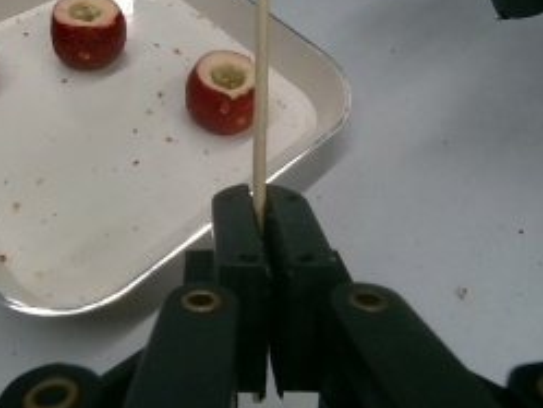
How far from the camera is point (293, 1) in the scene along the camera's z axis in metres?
0.24

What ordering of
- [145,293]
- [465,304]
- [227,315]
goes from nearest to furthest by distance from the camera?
[227,315], [145,293], [465,304]

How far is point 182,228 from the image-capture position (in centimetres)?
15.7

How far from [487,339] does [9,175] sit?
0.17 m

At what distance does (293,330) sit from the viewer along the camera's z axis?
77mm

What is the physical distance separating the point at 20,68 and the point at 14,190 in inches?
2.37

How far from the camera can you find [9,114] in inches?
6.55

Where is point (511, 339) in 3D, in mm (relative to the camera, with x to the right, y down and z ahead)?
(76, 43, 164)

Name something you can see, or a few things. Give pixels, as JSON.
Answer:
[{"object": "shallow white square tray", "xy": [103, 291]}, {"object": "thin pale wooden skewer", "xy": [260, 57]}]

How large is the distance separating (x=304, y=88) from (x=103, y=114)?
0.274 ft

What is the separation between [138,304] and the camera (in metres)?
0.14

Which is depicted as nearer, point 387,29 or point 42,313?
point 42,313

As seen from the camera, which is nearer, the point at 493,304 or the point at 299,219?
the point at 299,219

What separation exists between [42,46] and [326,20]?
0.444 feet

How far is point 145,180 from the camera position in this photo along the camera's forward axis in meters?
0.16

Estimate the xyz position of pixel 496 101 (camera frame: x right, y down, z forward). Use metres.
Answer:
(0.100, -0.046, 0.228)

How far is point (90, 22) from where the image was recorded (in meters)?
0.17

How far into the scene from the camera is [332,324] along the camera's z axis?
0.230 ft
